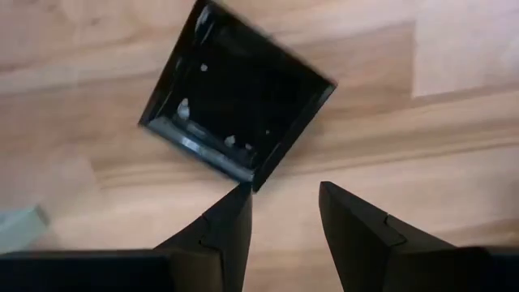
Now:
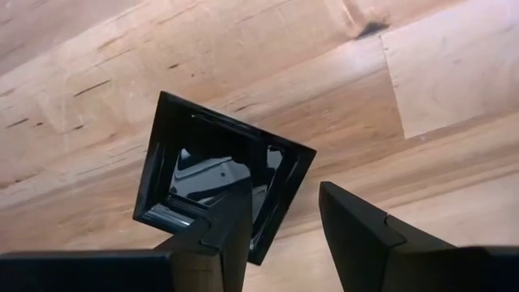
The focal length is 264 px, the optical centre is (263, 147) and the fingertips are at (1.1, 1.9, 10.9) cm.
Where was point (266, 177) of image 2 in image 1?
[277, 110]
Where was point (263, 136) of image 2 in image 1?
[287, 66]
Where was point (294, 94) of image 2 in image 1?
[326, 31]
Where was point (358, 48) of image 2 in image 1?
out of view
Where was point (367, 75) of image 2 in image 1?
[396, 26]
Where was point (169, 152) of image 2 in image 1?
[189, 66]
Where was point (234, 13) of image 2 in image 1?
out of view
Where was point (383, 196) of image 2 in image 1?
[381, 149]
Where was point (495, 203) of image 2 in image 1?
[478, 172]
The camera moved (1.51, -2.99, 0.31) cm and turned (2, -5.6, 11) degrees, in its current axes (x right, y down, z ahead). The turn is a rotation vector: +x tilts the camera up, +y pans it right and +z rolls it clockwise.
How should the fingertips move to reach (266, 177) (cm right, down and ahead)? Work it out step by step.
Same point in image 1: (277, 110)
Lens distortion: small
With the camera's turn undone = (277, 110) rotated by (-2, 5.6, -11) degrees = (296, 115)
Disparity in y = 115 - 177 = -62 px
Pixels from centre = 115 - 147 = -32 px
Depth = (focal length * move down - pixels from centre * move ahead) / disparity = (264 * (-2.99) - (-32) * 0.31) / (-62) = (-789.36 - (-9.92)) / (-62) = -779.44 / (-62) = 12.6 cm
Right of the camera = (x - centre x) * depth / focal length = (266 - 263) * 12.6 / 264 = 0.1 cm
Down from the camera = (y - centre y) * depth / focal length = (177 - 147) * 12.6 / 264 = 1.4 cm
Offset = (right, down, depth) - fingertips = (0.1, 1.4, 12.6) - (1.1, 1.9, 10.9) = (-1.0, -0.5, 1.7) cm
Would closing now pinch that exact spot? no
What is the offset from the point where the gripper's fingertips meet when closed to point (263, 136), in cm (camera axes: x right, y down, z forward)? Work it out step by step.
Same point in image 1: (287, 66)
Lens distortion: small
With the camera's turn undone = (287, 66) rotated by (-2, 5.6, -11) degrees = (298, 70)
Disparity in y = 70 - 136 = -66 px
Pixels from centre = 70 - 147 = -77 px
Depth = (focal length * move down - pixels from centre * move ahead) / disparity = (264 * (-2.99) - (-77) * 0.31) / (-66) = (-789.36 - (-23.87)) / (-66) = -765.49 / (-66) = 11.6 cm
Right of the camera = (x - centre x) * depth / focal length = (263 - 263) * 11.6 / 264 = 0.0 cm
Down from the camera = (y - centre y) * depth / focal length = (136 - 147) * 11.6 / 264 = -0.5 cm
Offset = (right, down, depth) - fingertips = (0.0, -0.5, 11.6) - (1.1, 1.9, 10.9) = (-1.1, -2.4, 0.7) cm
Would closing now pinch that exact spot? no
